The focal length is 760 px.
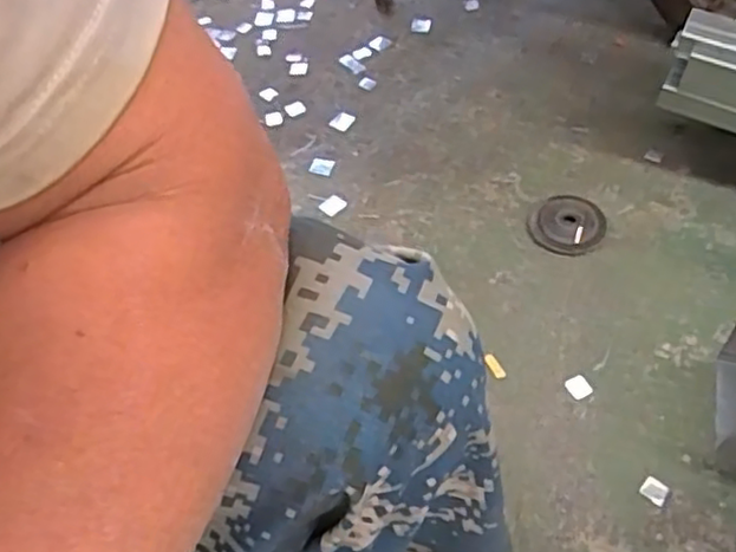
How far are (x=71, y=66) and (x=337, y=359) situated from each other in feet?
0.403

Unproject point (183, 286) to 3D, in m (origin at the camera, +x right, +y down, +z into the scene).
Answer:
(-0.052, 0.003, 0.220)

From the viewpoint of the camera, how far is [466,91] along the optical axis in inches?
41.92

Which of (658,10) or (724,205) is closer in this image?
(724,205)

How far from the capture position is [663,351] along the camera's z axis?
78.8cm

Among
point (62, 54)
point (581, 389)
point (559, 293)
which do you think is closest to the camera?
point (62, 54)

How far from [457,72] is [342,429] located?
2.968 ft

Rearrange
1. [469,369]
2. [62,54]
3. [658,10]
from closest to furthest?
[62,54] → [469,369] → [658,10]

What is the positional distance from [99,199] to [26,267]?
0.092 ft

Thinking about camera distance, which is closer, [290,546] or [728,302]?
[290,546]

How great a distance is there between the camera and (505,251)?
90.1 centimetres

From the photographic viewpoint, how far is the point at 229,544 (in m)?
0.296

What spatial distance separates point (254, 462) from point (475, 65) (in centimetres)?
92.1

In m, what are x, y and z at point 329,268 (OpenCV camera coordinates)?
(-0.014, -0.002, 0.286)

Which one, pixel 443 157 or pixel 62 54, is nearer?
pixel 62 54

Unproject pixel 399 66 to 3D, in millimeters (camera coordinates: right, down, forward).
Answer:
(49, -304, 1123)

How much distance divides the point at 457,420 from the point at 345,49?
3.262ft

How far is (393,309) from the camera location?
28.2 centimetres

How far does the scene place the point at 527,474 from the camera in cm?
72.6

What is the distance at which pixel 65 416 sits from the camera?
0.207m

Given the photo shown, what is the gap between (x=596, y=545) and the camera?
0.674 m

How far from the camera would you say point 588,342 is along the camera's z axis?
2.648ft

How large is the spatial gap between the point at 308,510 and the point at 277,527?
0.65 inches
